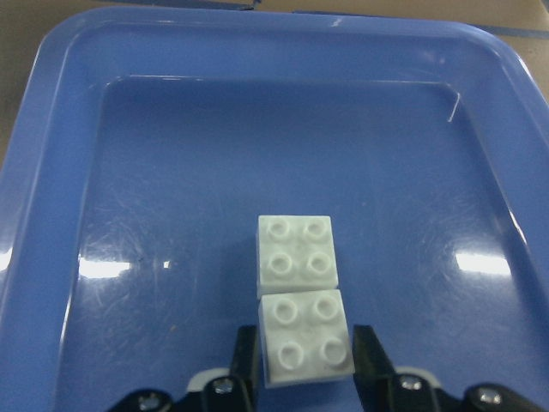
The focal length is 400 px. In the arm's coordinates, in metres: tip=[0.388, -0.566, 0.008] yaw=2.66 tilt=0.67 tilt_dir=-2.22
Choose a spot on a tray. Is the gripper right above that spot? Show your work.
Tray: pixel (170, 126)
Where the gripper would land: (306, 352)
Gap right in the picture ≈ -0.070 m
Gap up in the picture ≈ 0.118 m
Picture right, in the arm's axes = (cos(yaw), sin(yaw)) = (cos(2.66), sin(2.66)) = (-0.886, 0.463)
Picture up, in the arm's axes = (-sin(yaw), cos(yaw)) = (-0.463, -0.886)
Move = gap right * picture right + gap up * picture up = -0.070 * (-0.886, 0.463) + 0.118 * (-0.463, -0.886) = (0.007, -0.137) m
Goal = tip + move = (0.388, -0.566) + (0.007, -0.137) = (0.395, -0.703) m
Length of the move = sqrt(0.007^2 + (-0.137)^2) = 0.137 m
Lined up (within 0.02 m)? 0.137 >= 0.02, so no
